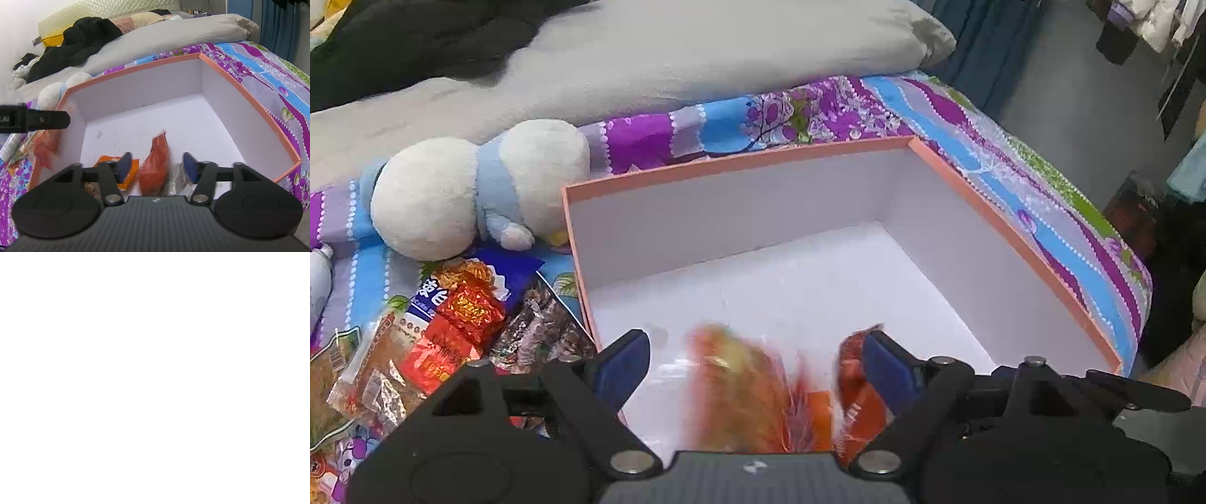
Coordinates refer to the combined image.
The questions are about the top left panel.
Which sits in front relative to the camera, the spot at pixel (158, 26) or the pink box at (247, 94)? The pink box at (247, 94) is closest.
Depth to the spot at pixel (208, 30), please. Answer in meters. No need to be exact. Somewhere near 0.58 meters.
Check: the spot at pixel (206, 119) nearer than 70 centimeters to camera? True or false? True
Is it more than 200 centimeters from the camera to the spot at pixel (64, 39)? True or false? False
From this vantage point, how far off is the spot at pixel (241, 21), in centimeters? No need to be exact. 60 centimeters.
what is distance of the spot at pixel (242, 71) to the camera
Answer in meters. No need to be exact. Around 0.41 meters.
